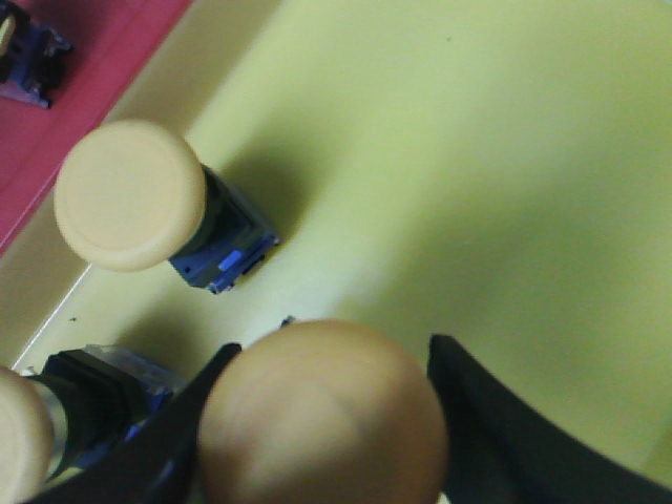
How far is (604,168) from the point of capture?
0.187m

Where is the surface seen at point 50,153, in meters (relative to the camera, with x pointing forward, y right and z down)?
(0.216, -0.117, -0.036)

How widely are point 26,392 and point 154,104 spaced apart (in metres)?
0.114

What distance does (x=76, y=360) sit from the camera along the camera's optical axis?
170 millimetres

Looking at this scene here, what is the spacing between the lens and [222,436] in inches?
3.02

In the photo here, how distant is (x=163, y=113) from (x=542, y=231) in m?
0.150

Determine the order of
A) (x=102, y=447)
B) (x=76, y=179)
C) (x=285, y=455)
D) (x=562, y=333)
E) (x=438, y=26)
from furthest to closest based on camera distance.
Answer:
(x=438, y=26) > (x=562, y=333) > (x=102, y=447) > (x=76, y=179) > (x=285, y=455)

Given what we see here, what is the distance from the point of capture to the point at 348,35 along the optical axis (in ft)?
0.685

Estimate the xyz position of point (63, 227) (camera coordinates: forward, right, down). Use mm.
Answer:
(130, -67, -3)

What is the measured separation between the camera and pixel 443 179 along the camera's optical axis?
195 mm

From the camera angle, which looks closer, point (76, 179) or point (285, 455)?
point (285, 455)

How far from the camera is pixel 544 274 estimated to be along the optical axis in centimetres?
18.4

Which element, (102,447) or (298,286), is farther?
(298,286)

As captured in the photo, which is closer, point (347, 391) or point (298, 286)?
point (347, 391)

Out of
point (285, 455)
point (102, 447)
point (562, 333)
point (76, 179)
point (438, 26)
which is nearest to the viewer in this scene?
point (285, 455)

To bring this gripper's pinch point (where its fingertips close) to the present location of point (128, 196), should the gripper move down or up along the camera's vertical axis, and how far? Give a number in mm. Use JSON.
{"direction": "up", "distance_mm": 43}

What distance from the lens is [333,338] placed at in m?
0.083

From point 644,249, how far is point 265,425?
0.158 meters

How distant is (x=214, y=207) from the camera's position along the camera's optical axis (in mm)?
152

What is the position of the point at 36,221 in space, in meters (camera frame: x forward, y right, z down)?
(0.185, -0.105, -0.007)

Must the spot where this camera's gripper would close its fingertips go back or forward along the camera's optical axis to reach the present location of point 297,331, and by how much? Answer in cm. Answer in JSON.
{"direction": "back", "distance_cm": 3.2}

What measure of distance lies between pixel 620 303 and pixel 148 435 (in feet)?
0.533

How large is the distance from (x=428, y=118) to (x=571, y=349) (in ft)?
0.320

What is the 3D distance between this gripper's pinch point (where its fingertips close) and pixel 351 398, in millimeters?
42

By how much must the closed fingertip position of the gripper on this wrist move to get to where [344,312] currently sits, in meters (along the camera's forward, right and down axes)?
(0.076, 0.002, -0.005)

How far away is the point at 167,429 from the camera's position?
7.7 centimetres

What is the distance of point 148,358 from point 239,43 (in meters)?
0.129
